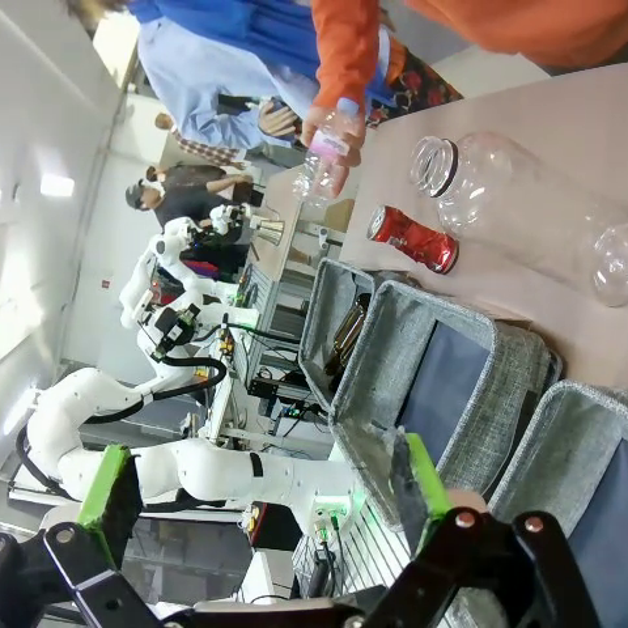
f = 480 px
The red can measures 0.051 metres across.
